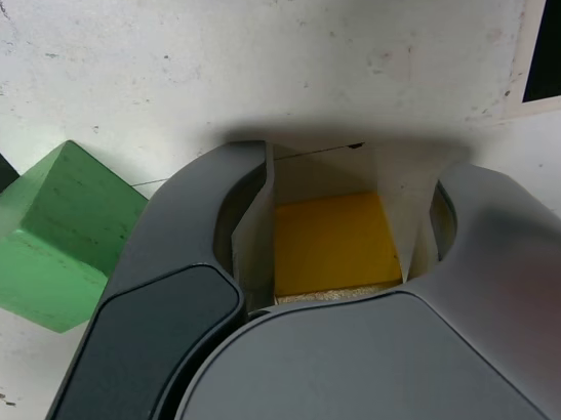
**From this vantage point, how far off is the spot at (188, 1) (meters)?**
0.096

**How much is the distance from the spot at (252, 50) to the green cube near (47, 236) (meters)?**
0.074

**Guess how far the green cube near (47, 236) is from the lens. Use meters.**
0.103

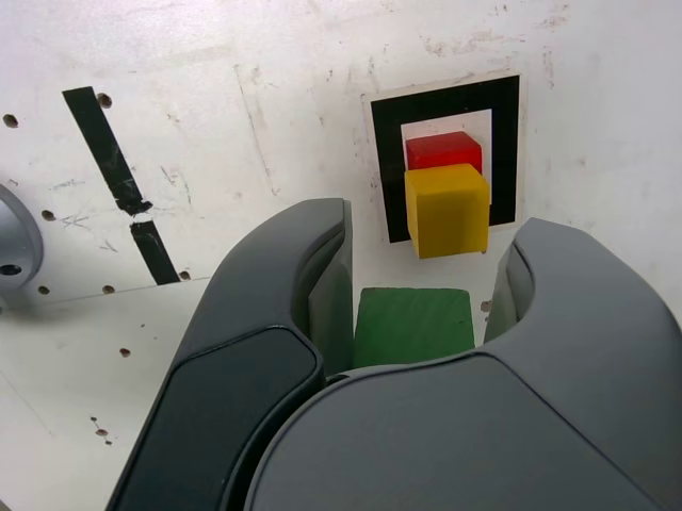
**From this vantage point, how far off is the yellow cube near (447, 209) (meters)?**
0.227

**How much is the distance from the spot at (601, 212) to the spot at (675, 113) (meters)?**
0.077

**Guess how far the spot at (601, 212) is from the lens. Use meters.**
0.312

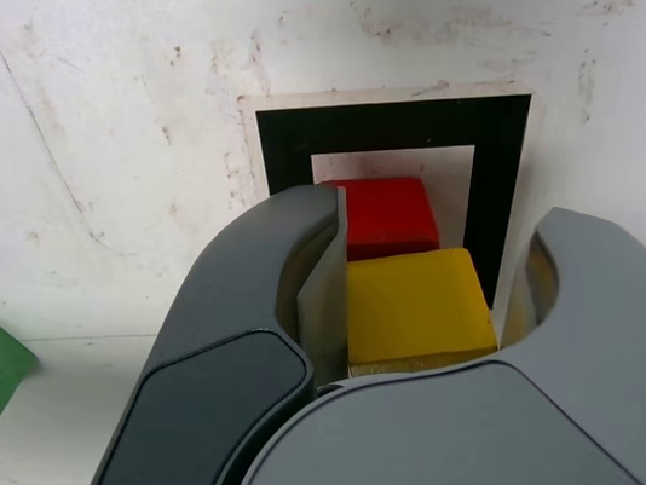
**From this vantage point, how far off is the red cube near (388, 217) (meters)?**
0.159

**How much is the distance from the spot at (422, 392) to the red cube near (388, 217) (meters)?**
0.103

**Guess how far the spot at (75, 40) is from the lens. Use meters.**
0.154

